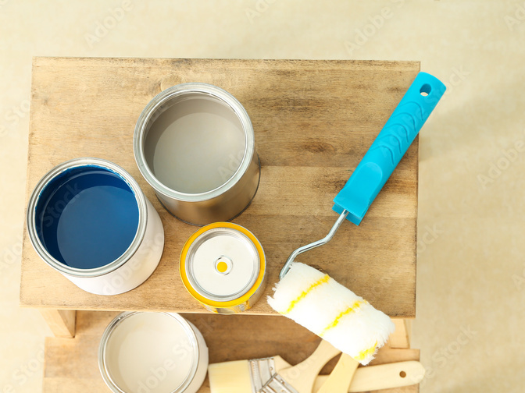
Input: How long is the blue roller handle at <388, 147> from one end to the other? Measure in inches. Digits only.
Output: 5.6
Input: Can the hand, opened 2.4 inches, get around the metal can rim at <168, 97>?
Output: No
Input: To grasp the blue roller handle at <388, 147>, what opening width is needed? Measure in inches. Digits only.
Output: 1.1
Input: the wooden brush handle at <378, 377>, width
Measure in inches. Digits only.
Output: 1.0
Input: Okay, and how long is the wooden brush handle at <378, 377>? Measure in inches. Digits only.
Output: 6.1
